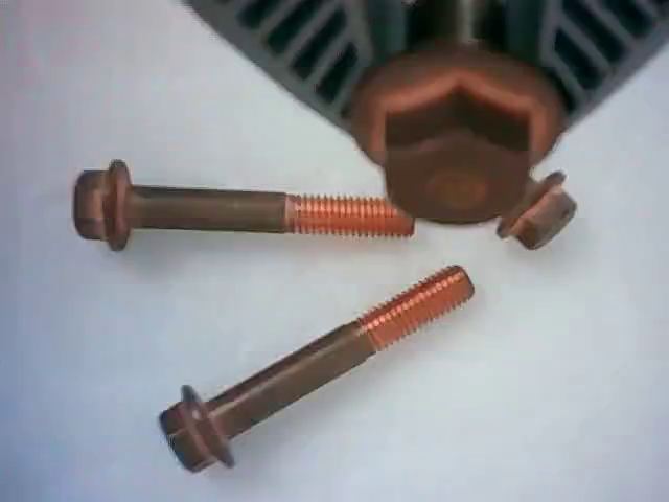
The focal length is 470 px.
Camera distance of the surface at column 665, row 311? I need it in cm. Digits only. 22.8
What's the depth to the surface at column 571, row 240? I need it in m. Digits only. 0.229
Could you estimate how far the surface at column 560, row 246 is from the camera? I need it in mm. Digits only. 230
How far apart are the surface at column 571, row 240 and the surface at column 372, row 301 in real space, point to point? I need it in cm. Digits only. 10.0
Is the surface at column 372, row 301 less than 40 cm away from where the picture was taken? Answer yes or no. Yes
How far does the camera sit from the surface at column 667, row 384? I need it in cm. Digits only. 23.2
